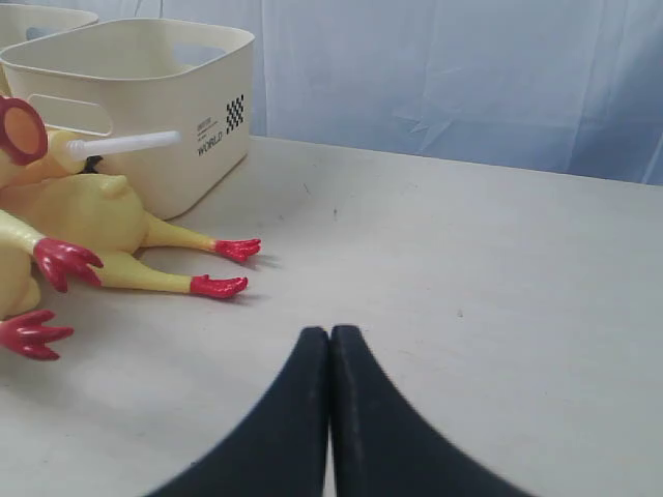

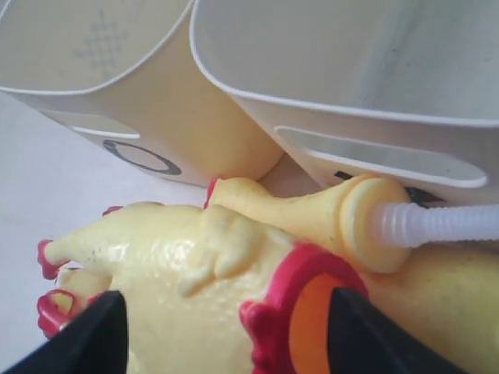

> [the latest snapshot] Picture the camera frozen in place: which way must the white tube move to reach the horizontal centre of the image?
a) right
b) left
b
